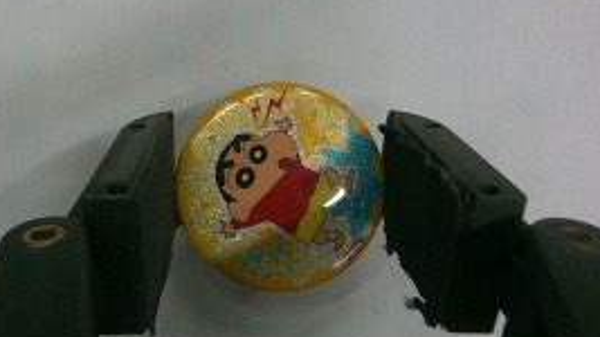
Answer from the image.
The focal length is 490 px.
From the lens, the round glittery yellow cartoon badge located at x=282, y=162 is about 0.088 metres away.
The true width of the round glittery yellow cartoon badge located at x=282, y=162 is 0.037 metres.
